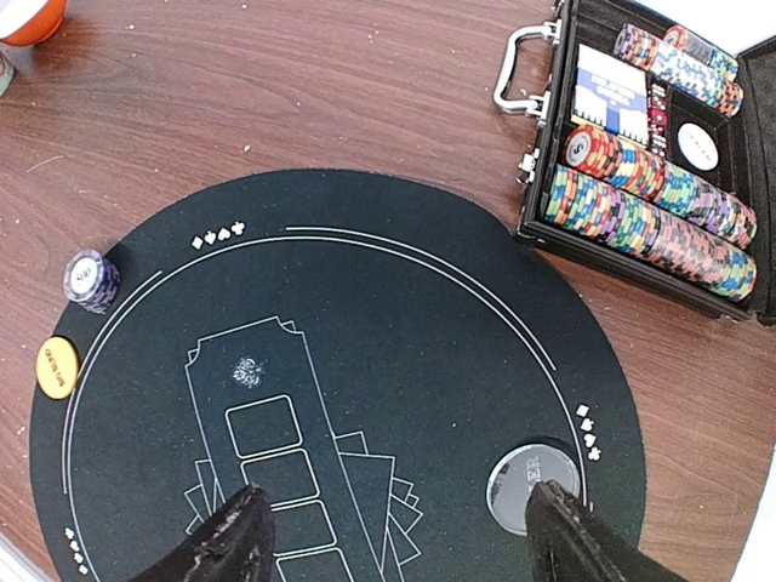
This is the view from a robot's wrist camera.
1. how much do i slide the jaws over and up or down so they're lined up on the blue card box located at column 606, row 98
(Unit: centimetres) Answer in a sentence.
The sideways and vertical offset from the gripper's axis to the blue card box is 16.5 centimetres right and 11.6 centimetres up.
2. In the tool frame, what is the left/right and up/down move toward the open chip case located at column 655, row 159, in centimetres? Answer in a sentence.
For the TCP to aim directly at the open chip case, the required in-plane correction is 18.4 centimetres right and 7.4 centimetres up.
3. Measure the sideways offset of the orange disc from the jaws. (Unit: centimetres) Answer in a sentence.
The left/right displacement of the orange disc relative to the tool tip is 26.5 centimetres left.
